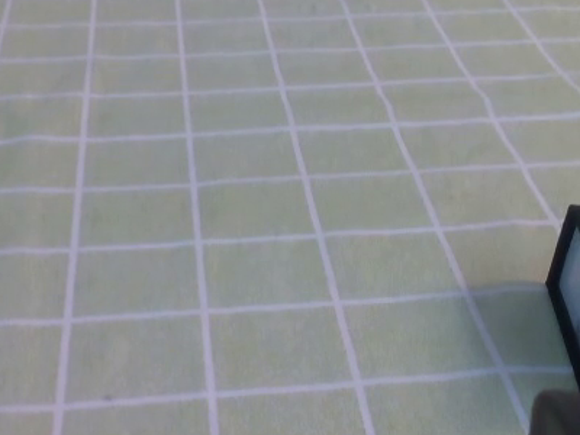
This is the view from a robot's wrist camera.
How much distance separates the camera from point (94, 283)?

I'd estimate 32.5 cm.

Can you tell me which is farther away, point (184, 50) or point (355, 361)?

Point (184, 50) is more distant.

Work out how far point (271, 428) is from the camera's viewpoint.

I'd say 27.1 cm.

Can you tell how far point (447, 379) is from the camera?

Looks like 29.0 cm.

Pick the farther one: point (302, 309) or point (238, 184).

Point (238, 184).

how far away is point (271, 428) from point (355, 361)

They're about 4.1 cm apart.

